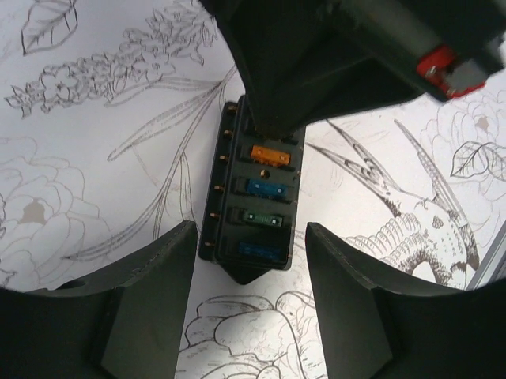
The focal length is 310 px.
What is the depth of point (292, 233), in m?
0.154
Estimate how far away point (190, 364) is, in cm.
16.0
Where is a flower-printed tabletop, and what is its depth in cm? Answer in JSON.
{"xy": [96, 189], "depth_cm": 16.6}
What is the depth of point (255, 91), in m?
0.121
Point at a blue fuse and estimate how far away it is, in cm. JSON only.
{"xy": [267, 187], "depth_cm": 15.2}
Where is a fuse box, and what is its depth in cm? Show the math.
Location: (253, 197)
Endpoints: (210, 184), (297, 199)
Size in the image = √((297 - 210)² + (199 - 184)²) = 88 px
Real size ≈ 4.8 cm
Distance = focal length · real size / size in the image = 310 · 4.8 / 88 = 16.9 cm
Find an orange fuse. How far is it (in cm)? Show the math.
Location: (272, 154)
Endpoints: (250, 152), (289, 161)
Size in the image = √((289 - 250)² + (161 - 152)²) = 40 px
Real size ≈ 2.1 cm
Distance = focal length · real size / size in the image = 310 · 2.1 / 40 = 16.3 cm
